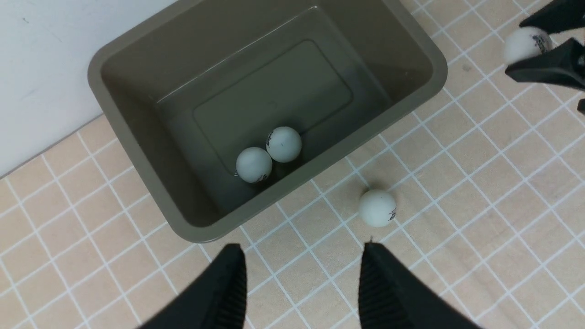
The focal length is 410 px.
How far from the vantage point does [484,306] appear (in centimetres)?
43.0

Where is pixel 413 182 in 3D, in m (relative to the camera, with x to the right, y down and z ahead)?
(0.134, 0.014, 0.463)

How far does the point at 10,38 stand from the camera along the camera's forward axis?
13.50 inches

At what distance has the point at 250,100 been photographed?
489mm

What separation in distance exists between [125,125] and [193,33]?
126 mm

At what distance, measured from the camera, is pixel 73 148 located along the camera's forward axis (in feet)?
1.59

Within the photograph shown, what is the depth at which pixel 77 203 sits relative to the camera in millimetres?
468

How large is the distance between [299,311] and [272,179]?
14.5 centimetres

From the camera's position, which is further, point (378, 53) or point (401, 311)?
point (378, 53)

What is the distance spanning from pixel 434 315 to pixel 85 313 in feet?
1.48

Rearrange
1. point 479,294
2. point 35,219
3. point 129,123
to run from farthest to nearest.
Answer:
point 35,219 > point 479,294 > point 129,123

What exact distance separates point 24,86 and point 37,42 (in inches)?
2.20

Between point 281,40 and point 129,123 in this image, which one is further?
point 281,40

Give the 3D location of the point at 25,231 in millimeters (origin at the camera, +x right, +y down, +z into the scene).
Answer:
(-300, 69, 462)

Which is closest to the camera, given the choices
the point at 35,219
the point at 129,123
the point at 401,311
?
the point at 401,311

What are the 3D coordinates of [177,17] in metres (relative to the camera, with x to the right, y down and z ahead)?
(-0.116, -0.152, 0.413)

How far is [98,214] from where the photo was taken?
1.521 ft

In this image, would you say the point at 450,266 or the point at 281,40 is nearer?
the point at 450,266

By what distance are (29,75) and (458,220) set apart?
1.492ft

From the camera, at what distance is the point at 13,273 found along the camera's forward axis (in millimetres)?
450

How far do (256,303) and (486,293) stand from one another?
0.24 meters

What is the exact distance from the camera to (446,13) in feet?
1.68

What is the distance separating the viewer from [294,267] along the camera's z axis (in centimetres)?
44.3
